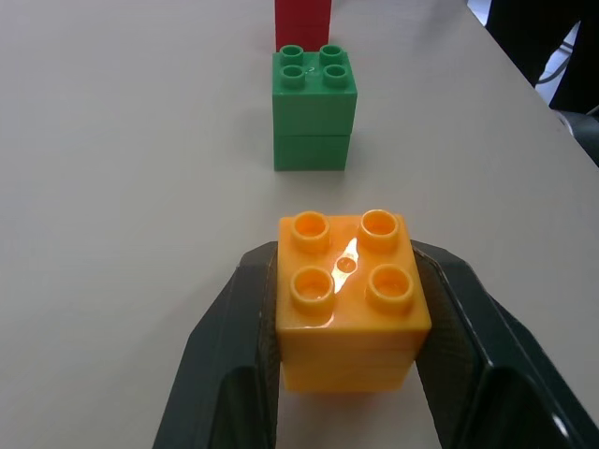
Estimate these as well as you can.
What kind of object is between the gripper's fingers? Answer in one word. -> Block
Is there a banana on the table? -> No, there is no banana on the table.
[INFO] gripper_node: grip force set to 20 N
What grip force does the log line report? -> 20 N
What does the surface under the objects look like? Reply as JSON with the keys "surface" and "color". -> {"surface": "smooth, flat tabletop", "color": "light grey"}
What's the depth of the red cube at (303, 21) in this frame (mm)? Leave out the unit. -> 204
